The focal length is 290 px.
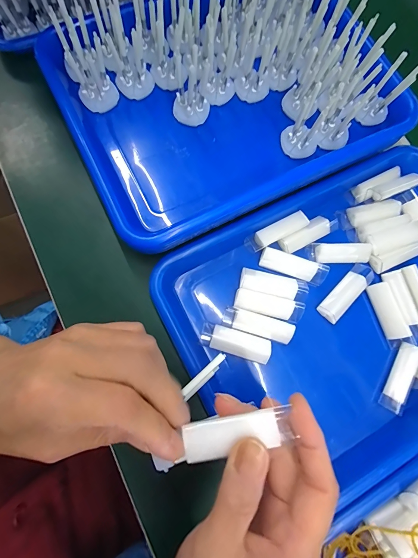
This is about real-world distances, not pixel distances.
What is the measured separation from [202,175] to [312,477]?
25.3 cm

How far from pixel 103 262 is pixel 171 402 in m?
0.172

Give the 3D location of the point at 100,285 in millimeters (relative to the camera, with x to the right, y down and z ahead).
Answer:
(-108, 5, 290)

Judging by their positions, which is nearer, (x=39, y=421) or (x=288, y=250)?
(x=39, y=421)

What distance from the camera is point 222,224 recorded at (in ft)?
0.913

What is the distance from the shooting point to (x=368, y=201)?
31.6cm

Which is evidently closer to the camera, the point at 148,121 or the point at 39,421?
the point at 39,421

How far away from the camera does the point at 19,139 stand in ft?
1.017

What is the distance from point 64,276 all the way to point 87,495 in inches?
9.09

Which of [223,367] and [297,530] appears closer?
[297,530]

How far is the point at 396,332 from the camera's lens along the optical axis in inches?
11.37

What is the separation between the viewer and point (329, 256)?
0.302 metres

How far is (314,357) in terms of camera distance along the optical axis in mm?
291

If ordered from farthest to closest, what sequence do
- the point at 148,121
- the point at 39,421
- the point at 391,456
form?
the point at 148,121, the point at 391,456, the point at 39,421

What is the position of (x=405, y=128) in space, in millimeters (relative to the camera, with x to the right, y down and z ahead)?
(202, -156, 286)

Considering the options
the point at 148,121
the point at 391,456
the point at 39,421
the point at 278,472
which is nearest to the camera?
the point at 39,421

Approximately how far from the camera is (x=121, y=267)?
0.298m

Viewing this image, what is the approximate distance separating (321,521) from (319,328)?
0.160 meters

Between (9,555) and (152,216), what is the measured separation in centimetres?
25.2

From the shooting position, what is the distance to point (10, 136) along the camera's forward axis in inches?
12.22

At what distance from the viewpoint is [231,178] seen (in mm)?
290

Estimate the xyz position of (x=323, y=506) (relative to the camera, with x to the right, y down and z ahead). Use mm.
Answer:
(60, 118, 164)

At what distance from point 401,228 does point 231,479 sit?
0.282m
